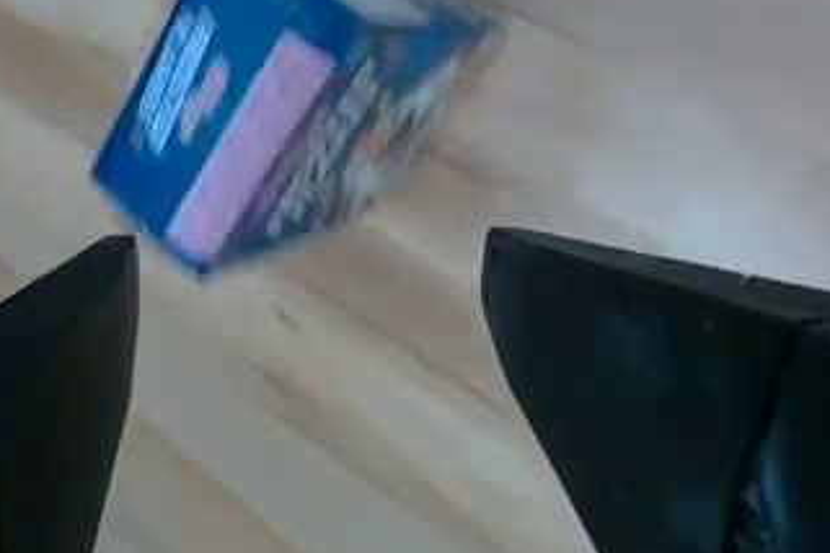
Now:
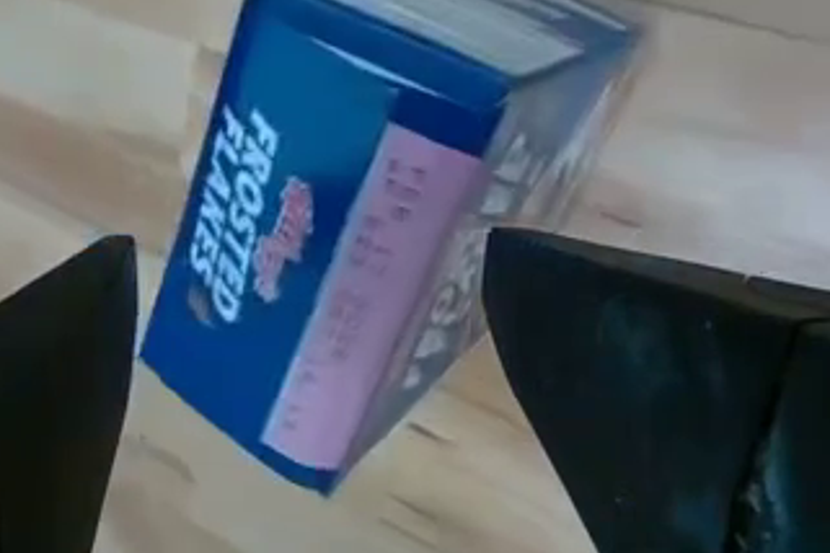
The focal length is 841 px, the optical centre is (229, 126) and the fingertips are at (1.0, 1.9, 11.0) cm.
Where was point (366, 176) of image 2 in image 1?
[272, 68]
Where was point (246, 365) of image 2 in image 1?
[163, 184]
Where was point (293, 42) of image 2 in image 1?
out of view
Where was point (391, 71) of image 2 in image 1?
[303, 4]
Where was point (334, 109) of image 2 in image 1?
[255, 14]
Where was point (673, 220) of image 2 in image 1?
[504, 181]
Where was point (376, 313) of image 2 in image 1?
[260, 160]
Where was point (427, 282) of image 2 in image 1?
[291, 144]
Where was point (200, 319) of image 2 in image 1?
[137, 151]
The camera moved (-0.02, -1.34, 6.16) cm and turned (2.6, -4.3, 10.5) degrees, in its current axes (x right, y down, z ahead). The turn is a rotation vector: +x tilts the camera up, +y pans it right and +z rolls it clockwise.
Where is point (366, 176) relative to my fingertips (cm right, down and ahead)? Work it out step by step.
Match in image 1: (272, 68)
Lens distortion: small
Without the rotation = (272, 68) rotated by (-2.6, 4.3, -10.5) degrees = (327, 93)
Parallax in y = 93 - 176 = -83 px
Pixels from centre = 93 - 126 = -33 px
Depth = (focal length × move down - pixels from centre × move ahead) / parallax = (841 × (-1.34) - (-33) × 6.16) / (-83) = (-1126.94 - (-203.28)) / (-83) = -923.66 / (-83) = 11.1 cm
Right of the camera = (x - centre x) × depth / focal length = (366 - 229) × 11.1 / 841 = 1.8 cm
Down from the camera = (y - centre y) × depth / focal length = (176 - 126) × 11.1 / 841 = 0.7 cm
From the fingertips = (right, down, depth) - fingertips = (1.8, 0.7, 11.1) - (1.0, 1.9, 11.0) = (0.8, -1.2, 0.1) cm
If I closed now, would that point be between the fingertips? maybe
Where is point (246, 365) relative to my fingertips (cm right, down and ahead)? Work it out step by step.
Match in image 1: (163, 184)
Lens distortion: small
Without the rotation = (163, 184) rotated by (-2.6, 4.3, -10.5) degrees = (241, 227)
Parallax in y = 227 - 365 = -138 px
Pixels from centre = 227 - 126 = 101 px
Depth = (focal length × move down - pixels from centre × move ahead) / parallax = (841 × (-1.34) - 101 × 6.16) / (-138) = (-1126.94 - 622.16) / (-138) = -1749.1 / (-138) = 12.7 cm
Right of the camera = (x - centre x) × depth / focal length = (246 - 229) × 12.7 / 841 = 0.3 cm
Down from the camera = (y - centre y) × depth / focal length = (365 - 126) × 12.7 / 841 = 3.6 cm
From the fingertips = (right, down, depth) - fingertips = (0.3, 3.6, 12.7) - (1.0, 1.9, 11.0) = (-0.7, 1.7, 1.7) cm
If I closed now, would that point be between the fingertips? no
